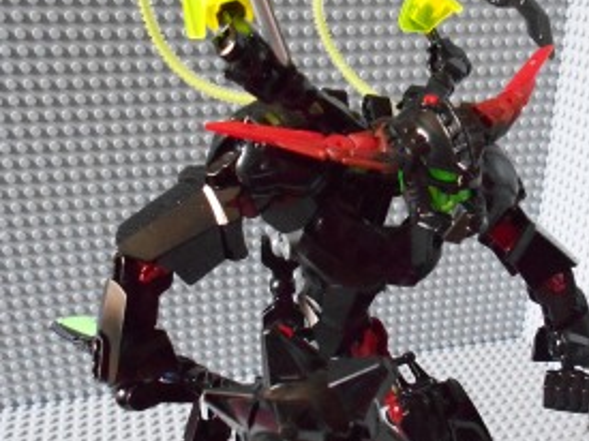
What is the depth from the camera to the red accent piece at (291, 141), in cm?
22.9
